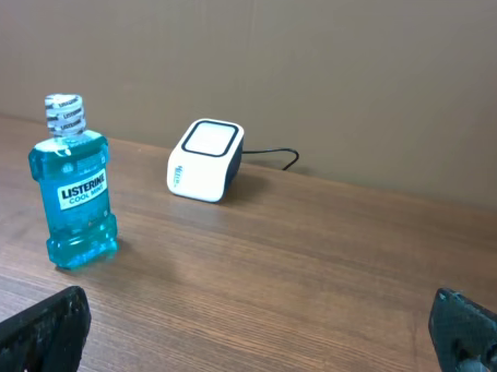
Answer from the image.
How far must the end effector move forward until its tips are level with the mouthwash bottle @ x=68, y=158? 22.8 centimeters
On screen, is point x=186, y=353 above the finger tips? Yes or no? no
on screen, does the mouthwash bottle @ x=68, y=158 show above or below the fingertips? above
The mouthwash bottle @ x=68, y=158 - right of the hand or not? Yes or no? no
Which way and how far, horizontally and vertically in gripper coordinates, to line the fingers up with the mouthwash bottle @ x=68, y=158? left by 17.8 centimeters and down by 5.0 centimeters
